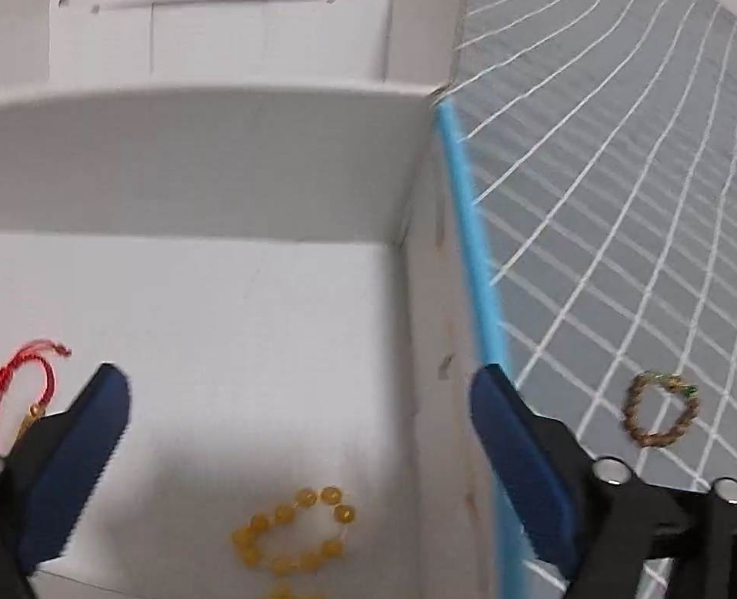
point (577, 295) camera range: 314 mm
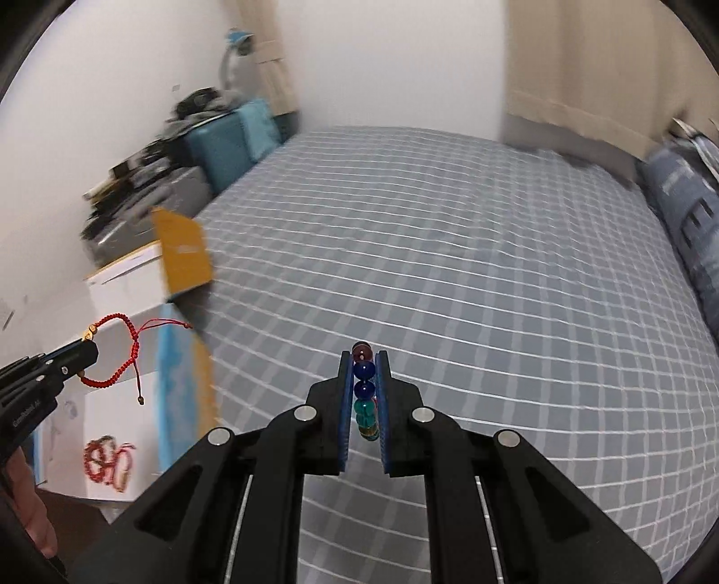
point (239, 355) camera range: 363 mm
